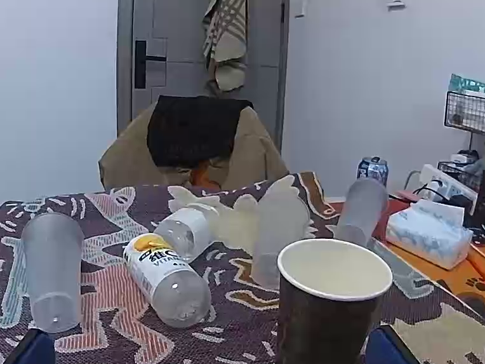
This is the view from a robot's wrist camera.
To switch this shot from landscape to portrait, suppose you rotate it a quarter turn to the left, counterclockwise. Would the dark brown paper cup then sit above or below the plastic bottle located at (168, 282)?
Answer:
above
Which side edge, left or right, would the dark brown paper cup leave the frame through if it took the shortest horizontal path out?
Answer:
right
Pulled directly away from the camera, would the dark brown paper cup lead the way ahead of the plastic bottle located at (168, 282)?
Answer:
no
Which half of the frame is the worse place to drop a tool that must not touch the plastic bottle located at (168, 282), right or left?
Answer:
left
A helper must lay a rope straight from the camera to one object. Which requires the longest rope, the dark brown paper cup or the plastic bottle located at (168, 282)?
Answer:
the plastic bottle
